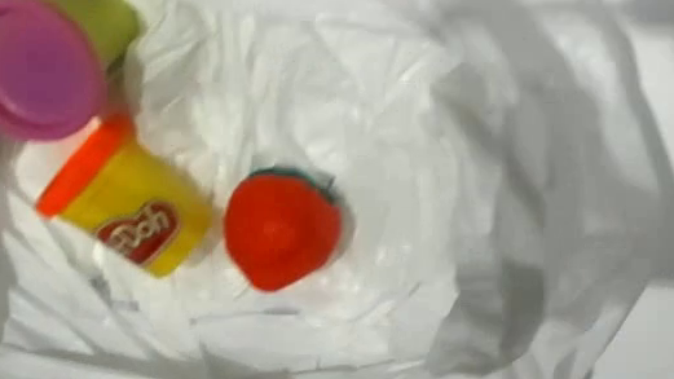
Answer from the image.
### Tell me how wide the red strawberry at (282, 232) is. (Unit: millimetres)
about 46 mm

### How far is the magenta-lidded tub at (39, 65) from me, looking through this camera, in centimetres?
about 33.1 cm

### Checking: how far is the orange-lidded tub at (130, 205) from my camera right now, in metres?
about 0.371 m

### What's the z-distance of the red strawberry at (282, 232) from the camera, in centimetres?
about 37.1 cm

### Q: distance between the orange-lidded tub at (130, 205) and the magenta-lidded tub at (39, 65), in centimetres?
about 6.2 cm

